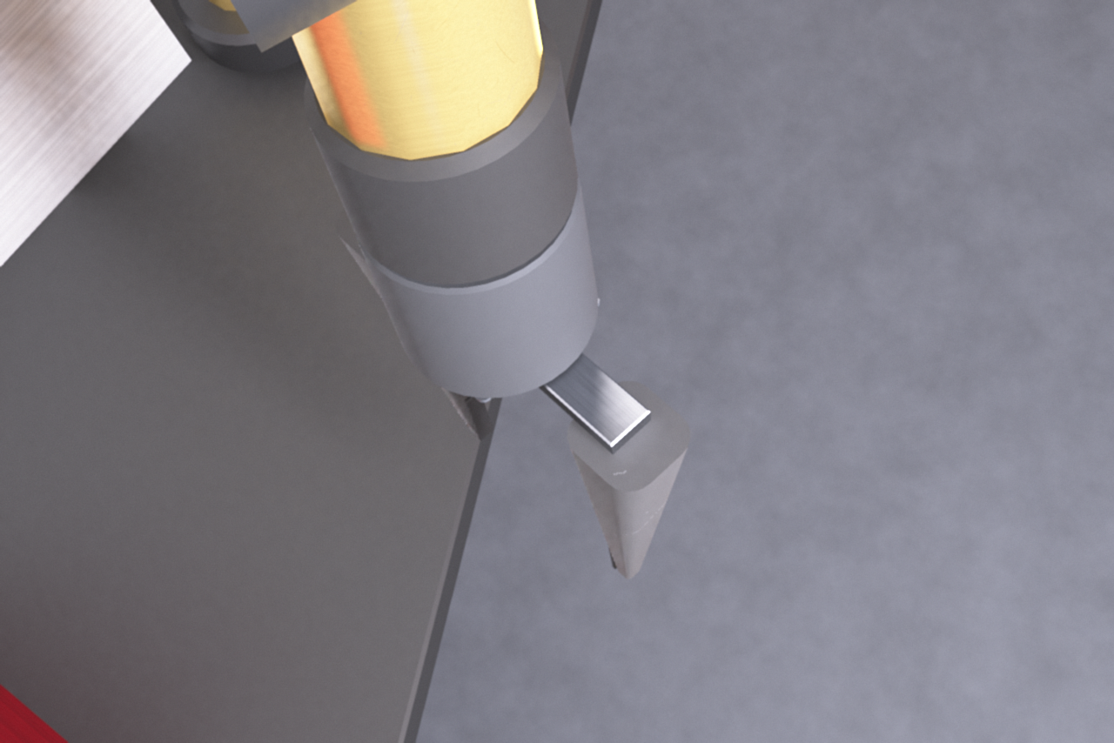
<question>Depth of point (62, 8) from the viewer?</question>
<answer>59 cm.</answer>
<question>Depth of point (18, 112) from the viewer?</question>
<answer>61 cm.</answer>
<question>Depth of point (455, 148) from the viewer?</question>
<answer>26 cm.</answer>
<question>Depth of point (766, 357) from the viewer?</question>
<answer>127 cm.</answer>
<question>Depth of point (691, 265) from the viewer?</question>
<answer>131 cm.</answer>
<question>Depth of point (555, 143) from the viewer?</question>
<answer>28 cm.</answer>
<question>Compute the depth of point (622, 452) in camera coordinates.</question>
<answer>34 cm.</answer>
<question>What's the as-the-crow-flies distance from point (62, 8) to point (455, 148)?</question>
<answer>42 cm.</answer>
